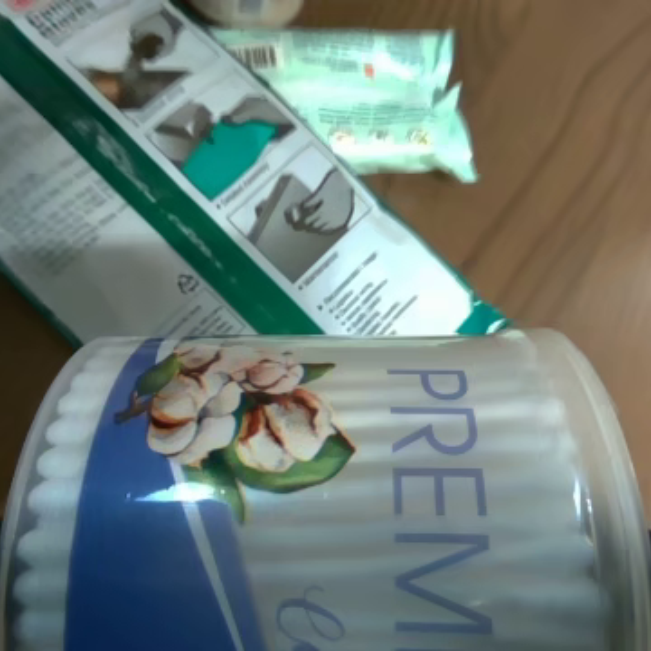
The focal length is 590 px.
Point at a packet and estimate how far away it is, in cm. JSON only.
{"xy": [129, 174], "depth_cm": 23.7}
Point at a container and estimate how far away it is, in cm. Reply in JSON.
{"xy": [293, 494], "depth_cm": 7.3}
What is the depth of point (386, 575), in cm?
6.9
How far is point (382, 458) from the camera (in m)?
0.076
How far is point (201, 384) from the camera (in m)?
0.084
